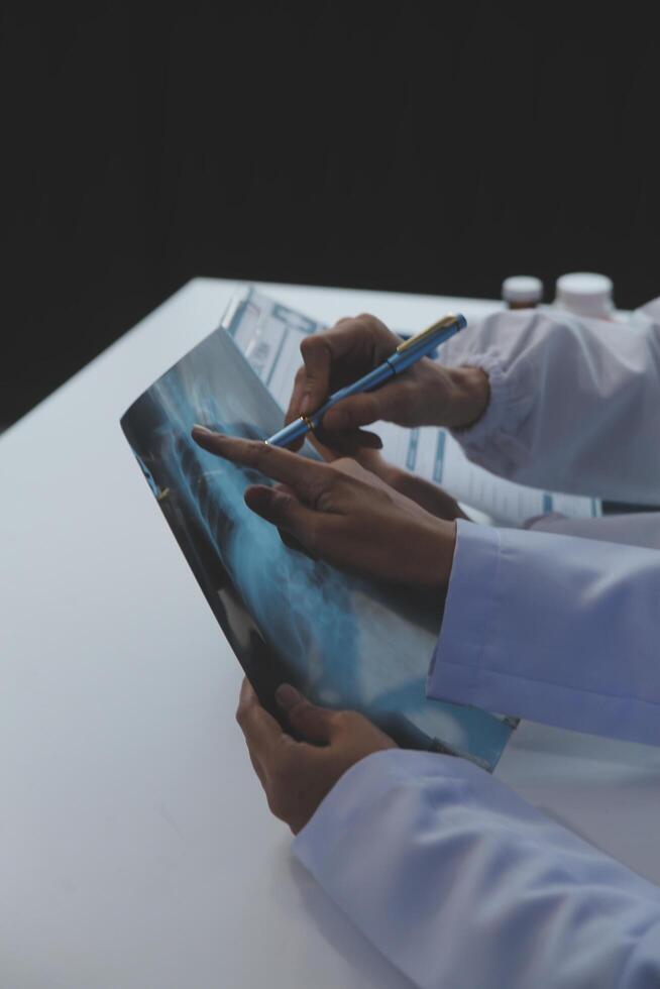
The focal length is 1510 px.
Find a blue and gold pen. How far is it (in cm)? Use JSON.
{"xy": [376, 375], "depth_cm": 100.8}
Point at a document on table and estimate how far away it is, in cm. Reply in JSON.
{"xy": [401, 444], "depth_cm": 114.2}
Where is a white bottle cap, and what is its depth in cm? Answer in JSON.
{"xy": [585, 294], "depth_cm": 138.4}
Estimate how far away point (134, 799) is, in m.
0.834
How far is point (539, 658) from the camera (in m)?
0.832
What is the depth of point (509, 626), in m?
0.832
